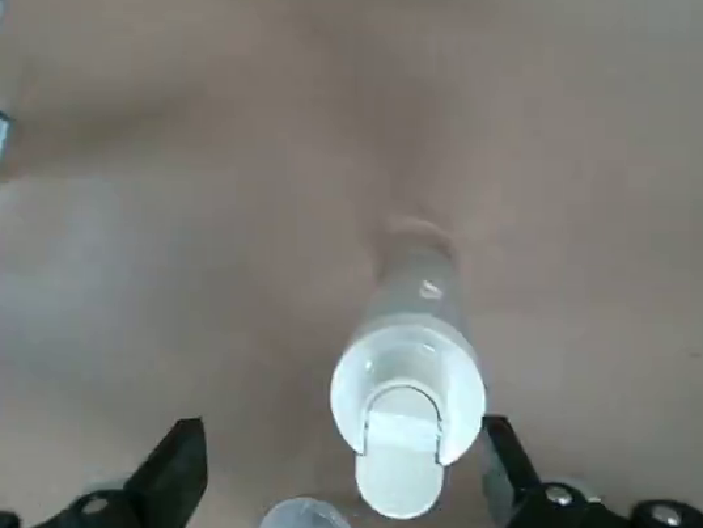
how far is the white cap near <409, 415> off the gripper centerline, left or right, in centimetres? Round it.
2 to the right
